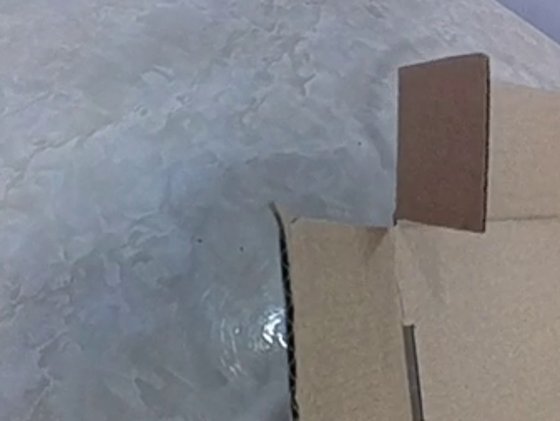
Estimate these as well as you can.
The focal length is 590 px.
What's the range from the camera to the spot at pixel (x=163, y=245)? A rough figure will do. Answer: Around 28 centimeters.
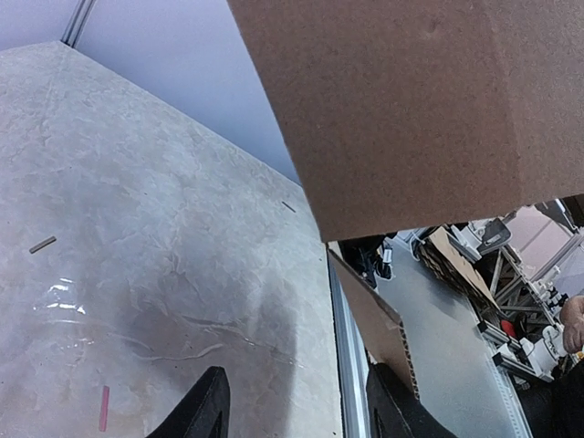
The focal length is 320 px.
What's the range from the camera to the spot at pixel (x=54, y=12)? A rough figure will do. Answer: Around 44 centimeters.
